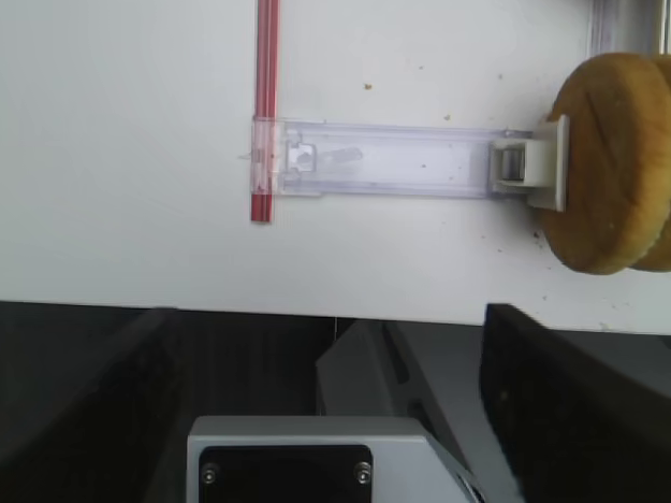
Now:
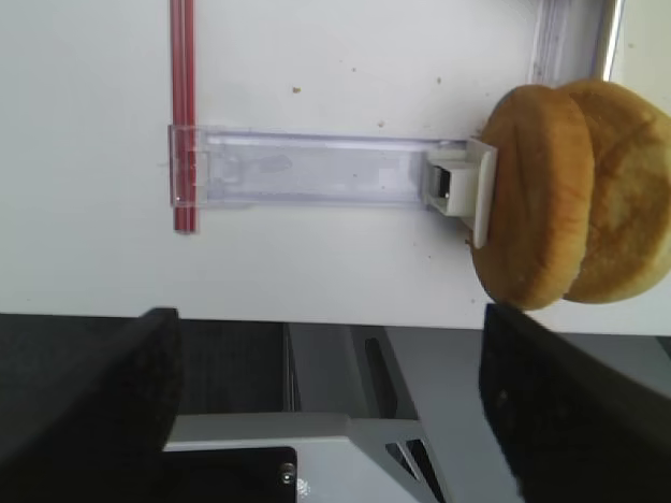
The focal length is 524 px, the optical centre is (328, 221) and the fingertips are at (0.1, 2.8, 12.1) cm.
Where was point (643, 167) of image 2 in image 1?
out of view
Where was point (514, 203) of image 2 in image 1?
[595, 159]
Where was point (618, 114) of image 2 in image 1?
out of view
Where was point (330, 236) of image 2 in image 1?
[399, 227]
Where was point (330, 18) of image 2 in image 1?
[399, 21]
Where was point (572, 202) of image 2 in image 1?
[658, 137]
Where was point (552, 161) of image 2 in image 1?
[634, 101]
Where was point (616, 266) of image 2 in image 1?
out of view
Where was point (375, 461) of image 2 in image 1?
[443, 464]
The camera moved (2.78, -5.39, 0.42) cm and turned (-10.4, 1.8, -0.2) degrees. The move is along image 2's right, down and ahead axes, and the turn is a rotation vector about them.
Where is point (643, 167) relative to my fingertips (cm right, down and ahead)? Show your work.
Match in image 1: out of view, so can't triangulate
Depth by eye ≈ 18.5 cm
Right of the camera = (x - centre x) * depth / focal length = (643 - 328) * 18.5 / 524 = 11.1 cm
Down from the camera = (y - centre y) * depth / focal length = (167 - 221) * 18.5 / 524 = -1.9 cm
From the fingertips = (right, down, depth) - fingertips = (11.1, -1.9, 18.5) - (0.1, 2.8, 12.1) = (11.0, -4.7, 6.4) cm
Between the fingers? no
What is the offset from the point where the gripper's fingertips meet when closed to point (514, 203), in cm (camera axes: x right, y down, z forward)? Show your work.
Match in image 1: (595, 159)
Lens distortion: small
With the camera's turn undone = (595, 159) rotated by (10.4, -1.8, 0.2) degrees = (585, 62)
Disparity in y = 62 - 203 = -141 px
Pixels from centre = 62 - 221 = -159 px
Depth = (focal length * move down - pixels from centre * move ahead) / disparity = (524 * (-5.39) - (-159) * 0.42) / (-141) = (-2824.36 - (-66.78)) / (-141) = -2757.58 / (-141) = 19.6 cm
Right of the camera = (x - centre x) * depth / focal length = (514 - 328) * 19.6 / 524 = 7.0 cm
Down from the camera = (y - centre y) * depth / focal length = (203 - 221) * 19.6 / 524 = -0.7 cm
From the fingertips = (right, down, depth) - fingertips = (7.0, -0.7, 19.6) - (0.1, 2.8, 12.1) = (6.9, -3.5, 7.5) cm
Between the fingers? no
